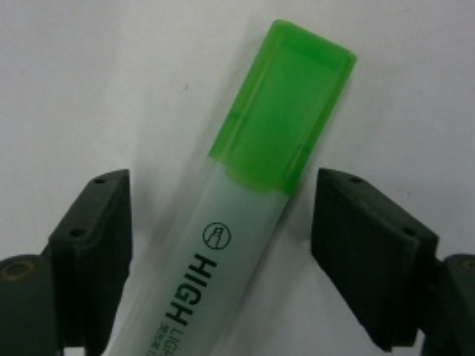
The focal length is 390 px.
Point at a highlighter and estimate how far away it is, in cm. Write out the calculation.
Pixel: (233, 225)
Edge pixels: (197, 204), (268, 239)
Apparent span = √((268 - 197)² + (239 - 204)²) = 79 px
Actual span ≈ 2.1 cm
Distance = focal length · actual span / apparent span = 390 · 2.1 / 79 = 10.4 cm
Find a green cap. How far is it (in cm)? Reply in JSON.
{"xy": [281, 118], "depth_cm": 9.9}
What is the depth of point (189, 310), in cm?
10.1
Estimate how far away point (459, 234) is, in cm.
10.9
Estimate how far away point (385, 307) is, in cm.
7.0
